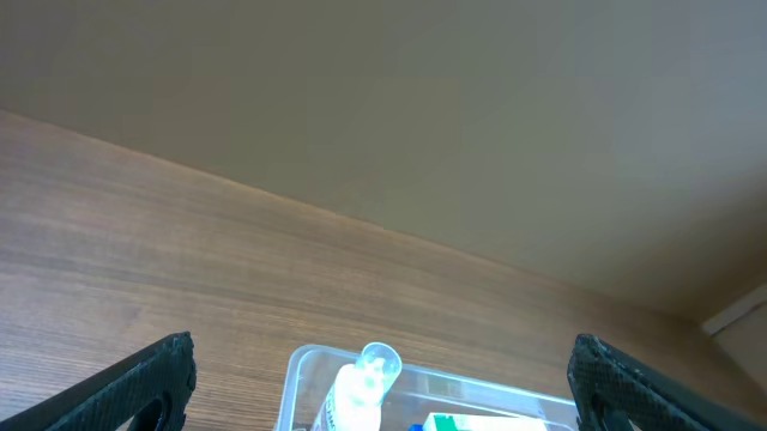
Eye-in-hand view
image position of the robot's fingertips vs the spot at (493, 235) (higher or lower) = lower
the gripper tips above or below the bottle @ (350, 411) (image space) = above
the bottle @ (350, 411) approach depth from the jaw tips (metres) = 0.111
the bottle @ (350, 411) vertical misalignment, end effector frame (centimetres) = down 16.7
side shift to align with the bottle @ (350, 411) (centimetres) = left 2.3
